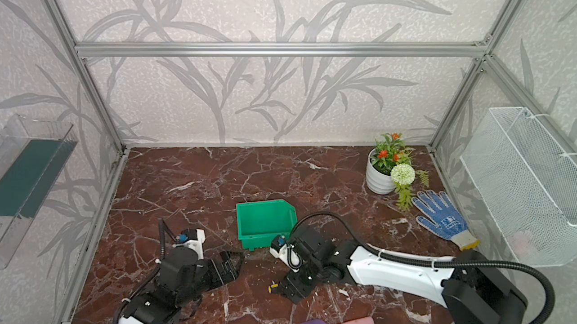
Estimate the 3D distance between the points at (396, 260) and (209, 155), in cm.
81.4
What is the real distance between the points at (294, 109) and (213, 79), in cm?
29.9
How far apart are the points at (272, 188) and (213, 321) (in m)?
0.46
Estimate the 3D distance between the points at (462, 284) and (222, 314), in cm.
58.7
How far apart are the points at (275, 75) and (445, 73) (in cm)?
54.5
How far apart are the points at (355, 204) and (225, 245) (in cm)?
43.7
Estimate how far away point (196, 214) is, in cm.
105.2
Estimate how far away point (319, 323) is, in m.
0.82
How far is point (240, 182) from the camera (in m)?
1.13
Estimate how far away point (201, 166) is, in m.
1.19
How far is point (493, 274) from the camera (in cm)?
47.8
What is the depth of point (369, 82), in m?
1.07
